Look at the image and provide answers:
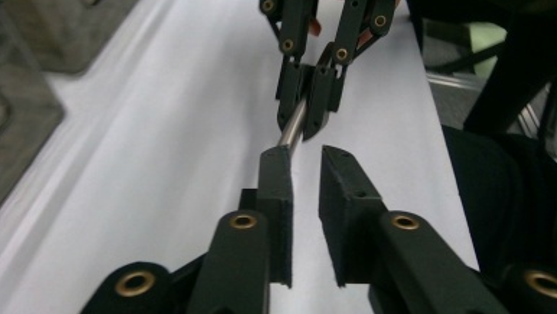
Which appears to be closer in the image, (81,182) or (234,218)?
(234,218)

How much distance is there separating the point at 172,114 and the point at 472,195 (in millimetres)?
282

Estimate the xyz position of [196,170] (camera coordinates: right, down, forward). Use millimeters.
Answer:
(-50, 8, 192)

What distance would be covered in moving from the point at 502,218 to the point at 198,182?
0.923ft

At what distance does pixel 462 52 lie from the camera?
1.289 metres

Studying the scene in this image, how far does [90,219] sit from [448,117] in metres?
1.210

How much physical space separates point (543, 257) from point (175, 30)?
37.6 centimetres

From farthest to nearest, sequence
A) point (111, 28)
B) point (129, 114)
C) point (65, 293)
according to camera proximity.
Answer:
point (111, 28), point (129, 114), point (65, 293)

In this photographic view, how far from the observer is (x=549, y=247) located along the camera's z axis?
0.277 m

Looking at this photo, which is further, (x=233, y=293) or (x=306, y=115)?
(x=306, y=115)

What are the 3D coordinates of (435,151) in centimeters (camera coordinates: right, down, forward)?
(11.0, -0.4, 22.0)

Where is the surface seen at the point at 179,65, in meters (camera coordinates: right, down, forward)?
(-0.077, -0.072, 0.243)

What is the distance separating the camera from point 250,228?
0.218ft

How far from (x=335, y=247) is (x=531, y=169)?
343mm

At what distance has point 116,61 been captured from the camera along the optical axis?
9.40 inches

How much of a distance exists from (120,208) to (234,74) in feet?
0.422

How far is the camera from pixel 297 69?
16.8 cm

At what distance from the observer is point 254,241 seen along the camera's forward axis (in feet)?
0.205

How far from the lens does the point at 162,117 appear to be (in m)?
0.213

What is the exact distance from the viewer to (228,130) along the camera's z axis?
21.2cm

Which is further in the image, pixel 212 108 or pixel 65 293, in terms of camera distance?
pixel 212 108

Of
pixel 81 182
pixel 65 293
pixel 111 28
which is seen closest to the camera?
pixel 65 293

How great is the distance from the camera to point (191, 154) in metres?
0.198
